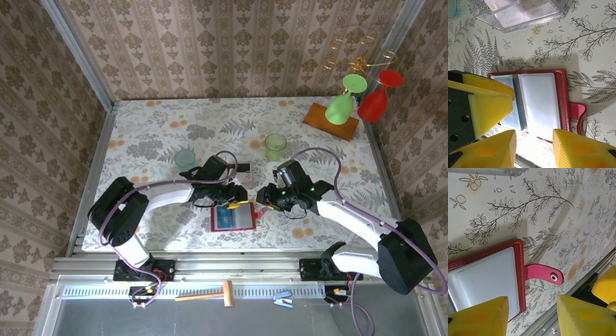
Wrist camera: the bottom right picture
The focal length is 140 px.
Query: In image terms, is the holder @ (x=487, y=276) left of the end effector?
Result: yep
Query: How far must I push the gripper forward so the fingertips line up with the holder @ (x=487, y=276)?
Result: 0.028m
